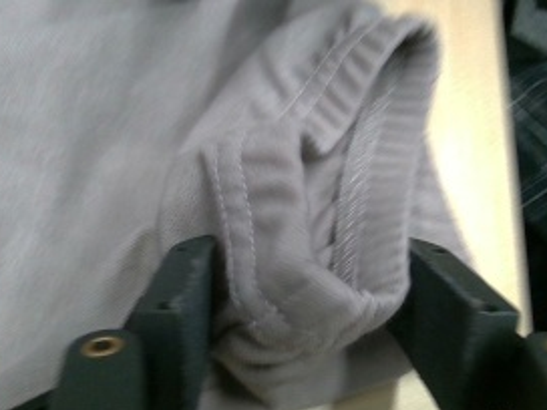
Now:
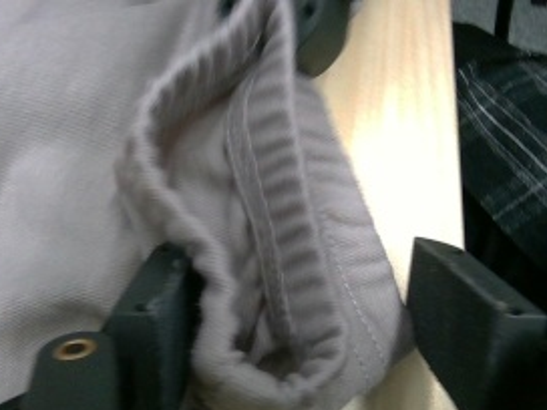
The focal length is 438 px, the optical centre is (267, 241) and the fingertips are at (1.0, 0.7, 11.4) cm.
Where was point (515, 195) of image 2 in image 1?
[542, 187]
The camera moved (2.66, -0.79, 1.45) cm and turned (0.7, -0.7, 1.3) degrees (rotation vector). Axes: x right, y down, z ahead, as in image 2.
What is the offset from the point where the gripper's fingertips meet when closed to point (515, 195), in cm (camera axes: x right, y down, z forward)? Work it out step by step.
Match in image 1: (542, 187)
Lens distortion: small
With the camera's turn undone = (542, 187) rotated by (-0.7, 0.7, -1.3) degrees = (548, 186)
Shift in x = 548 - 515 = 33 px
Pixels from centre = 548 - 267 = 281 px
Depth = (focal length * move right - pixels from centre * move ahead) / shift = (438 * 2.66 - 281 * 1.45) / 33 = (1165.08 - 407.45) / 33 = 757.63 / 33 = 23.0 cm
Right of the camera = (x - centre x) * depth / focal length = (515 - 267) * 23.0 / 438 = 13.0 cm
Down from the camera = (y - centre y) * depth / focal length = (195 - 241) * 23.0 / 438 = -2.4 cm
From the fingertips = (right, down, depth) - fingertips = (13.0, -2.4, 23.0) - (1.0, 0.7, 11.4) = (12.0, -3.1, 11.6) cm
Between the fingers? no
